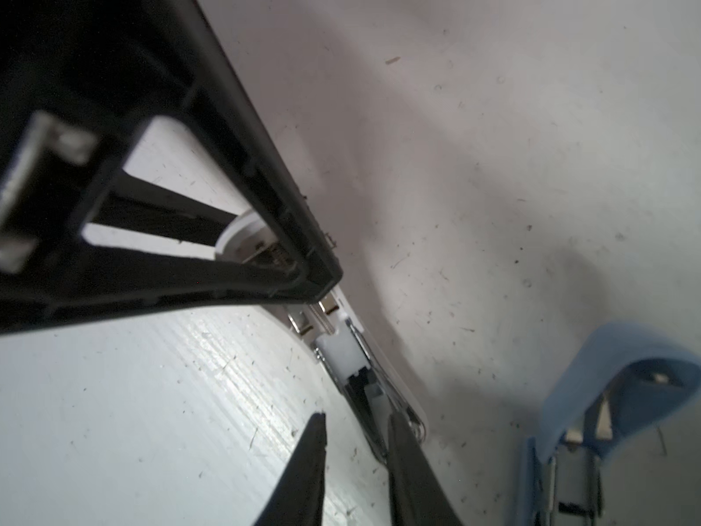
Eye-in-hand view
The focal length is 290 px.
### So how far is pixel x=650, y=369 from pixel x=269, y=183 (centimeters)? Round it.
around 11cm

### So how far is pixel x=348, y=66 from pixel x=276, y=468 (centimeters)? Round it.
around 18cm

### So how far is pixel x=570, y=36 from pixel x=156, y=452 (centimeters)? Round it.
around 28cm

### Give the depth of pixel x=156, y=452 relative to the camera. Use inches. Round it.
around 5in

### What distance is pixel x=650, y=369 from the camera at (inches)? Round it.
around 3in

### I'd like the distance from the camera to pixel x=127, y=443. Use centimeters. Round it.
around 13cm

